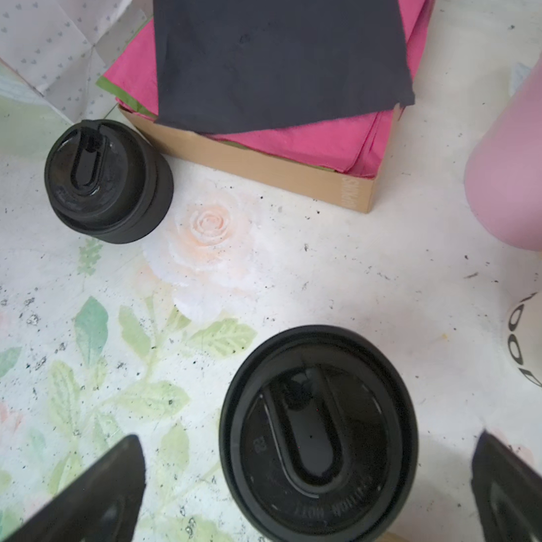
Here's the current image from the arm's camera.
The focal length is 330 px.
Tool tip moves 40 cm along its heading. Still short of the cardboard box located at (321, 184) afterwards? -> No
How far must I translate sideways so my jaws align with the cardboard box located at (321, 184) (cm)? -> Right by 0.8 cm
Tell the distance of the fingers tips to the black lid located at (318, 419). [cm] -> 4.3 cm
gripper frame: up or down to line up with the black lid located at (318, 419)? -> Down
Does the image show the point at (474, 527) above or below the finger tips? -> Below
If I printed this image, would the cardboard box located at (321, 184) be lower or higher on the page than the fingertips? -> Higher
